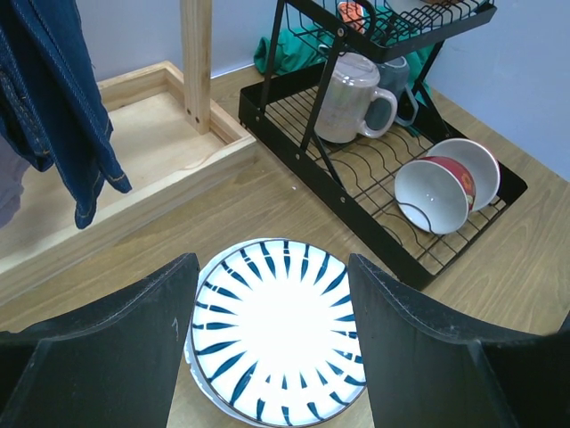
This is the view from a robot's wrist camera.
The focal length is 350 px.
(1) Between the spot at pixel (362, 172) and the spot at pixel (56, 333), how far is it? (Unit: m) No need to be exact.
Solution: approximately 0.55 m
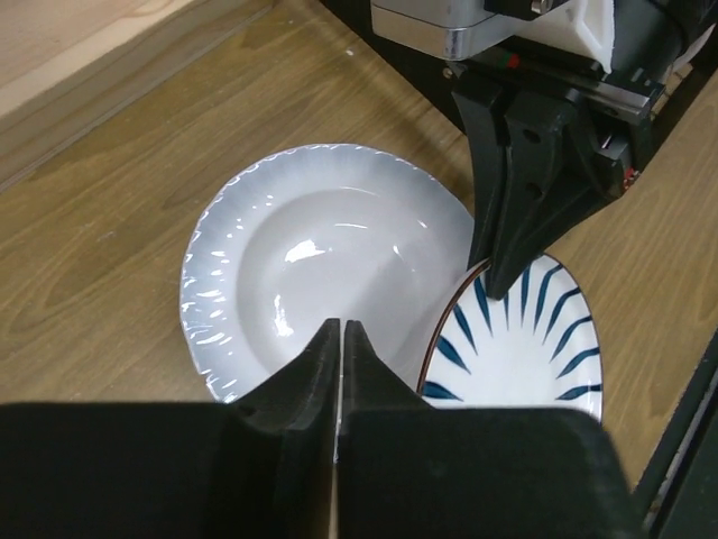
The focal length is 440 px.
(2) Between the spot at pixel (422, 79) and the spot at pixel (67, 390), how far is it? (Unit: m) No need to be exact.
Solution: approximately 0.33 m
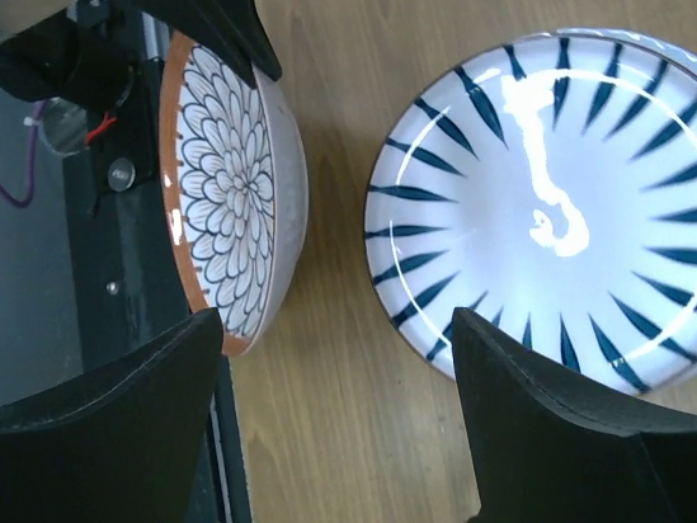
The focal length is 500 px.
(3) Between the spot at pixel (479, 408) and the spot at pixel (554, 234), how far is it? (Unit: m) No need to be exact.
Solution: approximately 0.19 m
